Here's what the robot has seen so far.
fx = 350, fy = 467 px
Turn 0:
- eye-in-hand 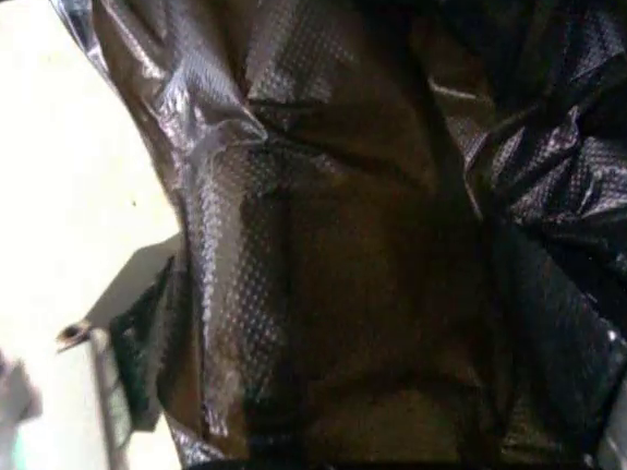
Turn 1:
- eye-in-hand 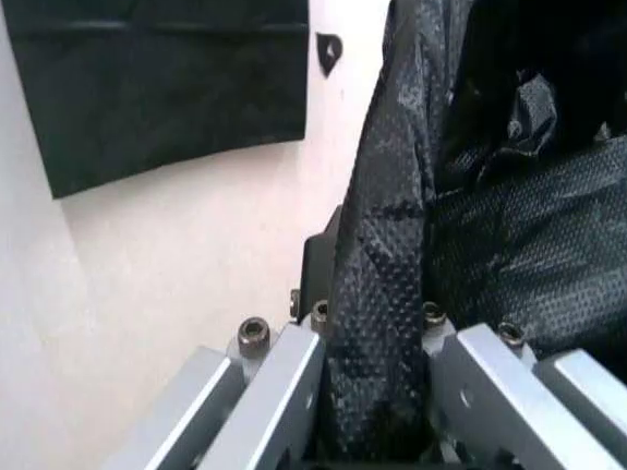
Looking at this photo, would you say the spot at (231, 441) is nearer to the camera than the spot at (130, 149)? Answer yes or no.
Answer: yes
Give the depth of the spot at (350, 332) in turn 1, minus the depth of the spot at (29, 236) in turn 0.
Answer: -28.5 centimetres
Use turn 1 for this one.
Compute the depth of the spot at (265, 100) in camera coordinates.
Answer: 47.0 centimetres
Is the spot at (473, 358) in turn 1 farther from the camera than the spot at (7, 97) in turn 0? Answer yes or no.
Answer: no
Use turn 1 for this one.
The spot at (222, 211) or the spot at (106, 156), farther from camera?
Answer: the spot at (222, 211)
